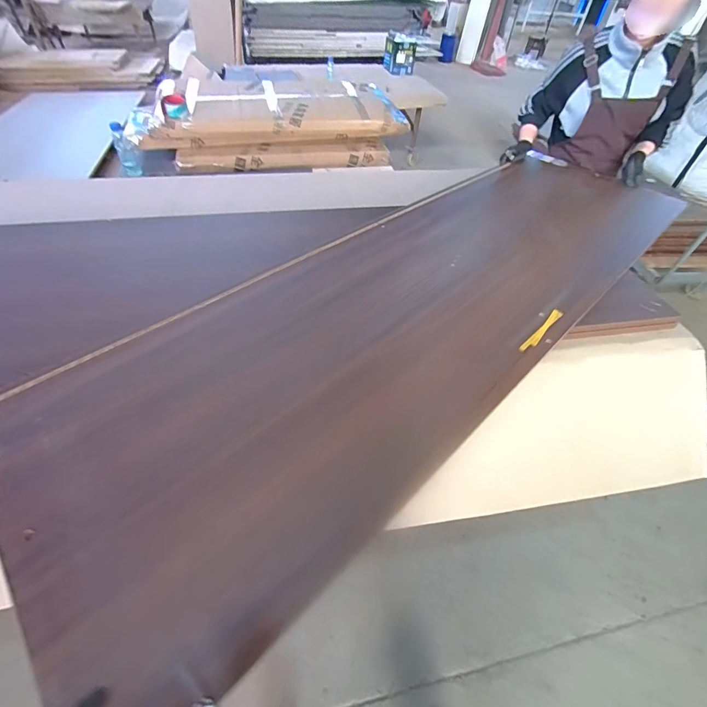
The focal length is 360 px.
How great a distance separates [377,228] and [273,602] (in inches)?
34.79

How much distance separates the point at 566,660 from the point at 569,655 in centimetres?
1.9

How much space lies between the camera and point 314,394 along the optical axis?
63.3 centimetres

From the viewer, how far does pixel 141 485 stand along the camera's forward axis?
0.518 metres

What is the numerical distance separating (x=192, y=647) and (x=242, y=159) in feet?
5.203

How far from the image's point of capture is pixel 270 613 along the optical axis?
1.384ft

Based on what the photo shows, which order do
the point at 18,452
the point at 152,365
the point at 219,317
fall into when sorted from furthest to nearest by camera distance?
the point at 219,317 > the point at 152,365 > the point at 18,452

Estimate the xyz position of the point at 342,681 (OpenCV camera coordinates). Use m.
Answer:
(-0.030, 0.918, 1.006)

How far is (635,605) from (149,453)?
151.9 centimetres

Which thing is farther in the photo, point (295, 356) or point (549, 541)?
point (549, 541)

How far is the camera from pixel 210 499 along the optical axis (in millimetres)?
510

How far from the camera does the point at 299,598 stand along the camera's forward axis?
0.436 m

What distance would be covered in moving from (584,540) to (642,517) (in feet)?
1.140

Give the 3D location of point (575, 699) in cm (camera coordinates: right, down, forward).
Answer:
(62.4, 97.2, 100.9)

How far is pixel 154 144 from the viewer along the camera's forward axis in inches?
54.45

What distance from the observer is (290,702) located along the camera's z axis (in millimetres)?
970

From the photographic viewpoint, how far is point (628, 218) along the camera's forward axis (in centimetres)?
106.4

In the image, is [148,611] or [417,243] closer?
[148,611]

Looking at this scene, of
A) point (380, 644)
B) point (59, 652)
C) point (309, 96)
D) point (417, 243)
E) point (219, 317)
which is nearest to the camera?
point (59, 652)

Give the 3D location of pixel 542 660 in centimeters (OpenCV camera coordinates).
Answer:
(56.2, 91.1, 106.6)

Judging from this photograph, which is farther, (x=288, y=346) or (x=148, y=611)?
(x=288, y=346)

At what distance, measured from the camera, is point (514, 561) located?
114.8cm

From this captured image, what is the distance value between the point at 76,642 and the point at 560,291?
1.022 metres
